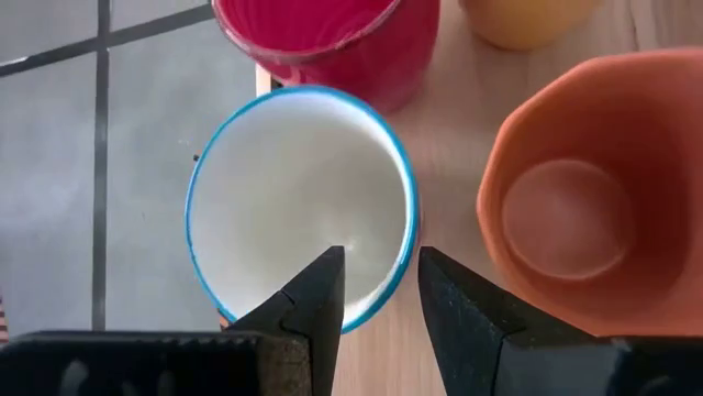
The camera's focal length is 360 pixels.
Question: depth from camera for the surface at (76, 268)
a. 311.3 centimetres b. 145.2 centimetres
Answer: b

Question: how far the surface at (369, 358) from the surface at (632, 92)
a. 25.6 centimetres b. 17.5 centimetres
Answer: b

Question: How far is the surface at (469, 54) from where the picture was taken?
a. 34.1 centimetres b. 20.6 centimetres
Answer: b

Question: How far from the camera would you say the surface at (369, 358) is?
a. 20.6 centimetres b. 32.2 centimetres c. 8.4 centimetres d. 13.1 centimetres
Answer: a

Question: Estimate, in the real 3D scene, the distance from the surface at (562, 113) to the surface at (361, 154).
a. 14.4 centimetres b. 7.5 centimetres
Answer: b

